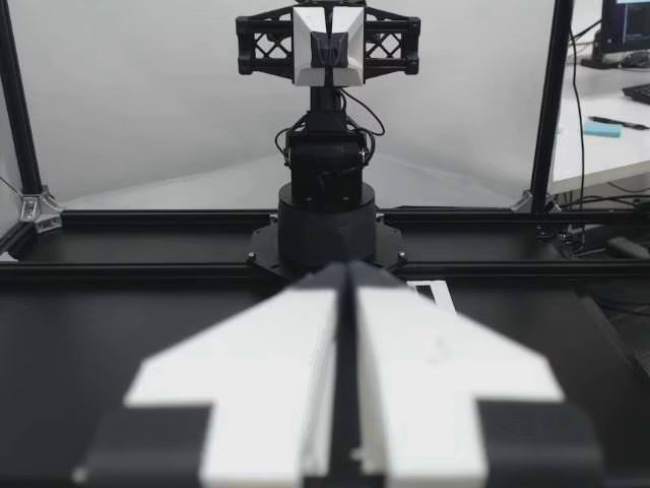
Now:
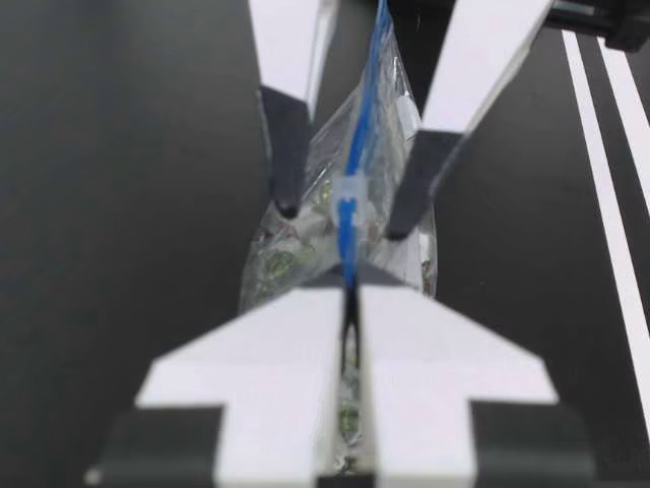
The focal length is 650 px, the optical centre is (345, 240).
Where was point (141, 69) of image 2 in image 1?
[108, 387]
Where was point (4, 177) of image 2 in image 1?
out of view
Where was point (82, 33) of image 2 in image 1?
[60, 363]
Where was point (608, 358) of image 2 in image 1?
out of view
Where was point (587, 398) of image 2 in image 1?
out of view
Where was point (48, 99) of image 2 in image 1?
[39, 423]
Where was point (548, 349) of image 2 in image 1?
out of view
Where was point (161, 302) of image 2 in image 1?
out of view
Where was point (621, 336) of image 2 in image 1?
out of view
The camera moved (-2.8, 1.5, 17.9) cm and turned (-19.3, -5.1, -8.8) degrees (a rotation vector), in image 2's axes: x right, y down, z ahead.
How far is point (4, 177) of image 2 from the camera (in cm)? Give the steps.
Same point in image 1: out of view, so can't triangulate
Depth by eye ≈ 36.0 cm
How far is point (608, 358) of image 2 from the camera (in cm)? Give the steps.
Same point in image 1: out of view, so can't triangulate
Depth by eye ≈ 30.2 cm
